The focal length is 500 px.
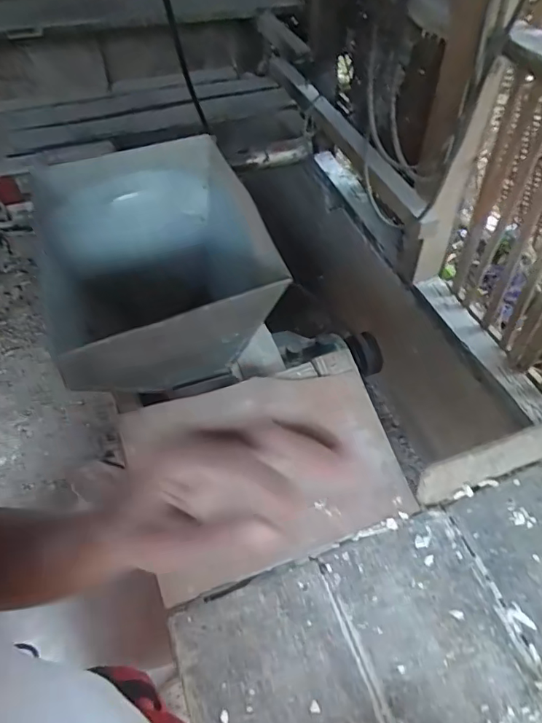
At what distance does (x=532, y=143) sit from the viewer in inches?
37.84

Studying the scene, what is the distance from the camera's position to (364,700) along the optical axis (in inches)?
19.17

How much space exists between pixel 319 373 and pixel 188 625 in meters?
0.33

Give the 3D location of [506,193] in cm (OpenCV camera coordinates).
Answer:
(50.6, -36.1, 107.3)

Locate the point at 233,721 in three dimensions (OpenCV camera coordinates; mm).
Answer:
(-35, 337, 467)

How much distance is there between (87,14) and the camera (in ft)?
6.03

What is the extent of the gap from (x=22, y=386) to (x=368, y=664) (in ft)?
5.58

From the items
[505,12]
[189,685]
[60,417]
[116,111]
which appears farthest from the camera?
[116,111]

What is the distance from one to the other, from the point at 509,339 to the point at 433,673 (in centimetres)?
90.8

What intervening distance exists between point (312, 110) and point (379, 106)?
1.022 ft

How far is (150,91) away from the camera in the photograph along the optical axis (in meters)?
2.12

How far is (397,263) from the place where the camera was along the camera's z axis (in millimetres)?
1448

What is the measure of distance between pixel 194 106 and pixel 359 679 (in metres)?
2.07

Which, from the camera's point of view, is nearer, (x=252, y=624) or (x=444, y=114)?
(x=252, y=624)

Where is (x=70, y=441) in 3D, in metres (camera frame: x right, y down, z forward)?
(-0.678, 0.270, 1.687)

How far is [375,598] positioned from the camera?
0.54m

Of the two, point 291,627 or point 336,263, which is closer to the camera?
point 291,627

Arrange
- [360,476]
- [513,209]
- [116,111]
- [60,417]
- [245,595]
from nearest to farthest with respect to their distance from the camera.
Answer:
[245,595] → [360,476] → [513,209] → [60,417] → [116,111]

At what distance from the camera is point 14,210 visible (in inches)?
80.93

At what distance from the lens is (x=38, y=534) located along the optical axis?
1.209 ft

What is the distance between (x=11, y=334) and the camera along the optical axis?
2020 mm

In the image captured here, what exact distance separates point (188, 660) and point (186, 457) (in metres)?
0.33

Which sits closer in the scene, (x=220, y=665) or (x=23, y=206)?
(x=220, y=665)
